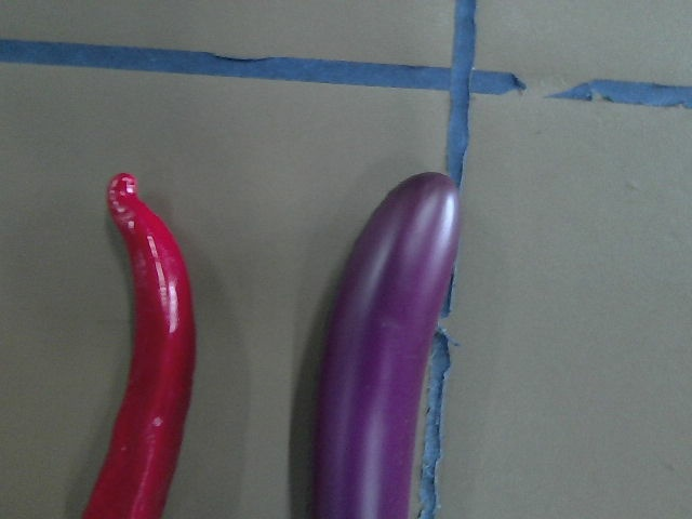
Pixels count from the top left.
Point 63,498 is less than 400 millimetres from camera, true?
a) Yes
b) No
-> a
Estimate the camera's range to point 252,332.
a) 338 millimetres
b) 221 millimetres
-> b
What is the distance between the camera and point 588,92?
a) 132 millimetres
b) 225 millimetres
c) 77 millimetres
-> b
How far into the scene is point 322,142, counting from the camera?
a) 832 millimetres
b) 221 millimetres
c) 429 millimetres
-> b
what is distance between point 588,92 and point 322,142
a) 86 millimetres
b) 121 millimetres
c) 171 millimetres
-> b
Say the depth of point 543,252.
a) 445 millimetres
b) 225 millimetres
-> b
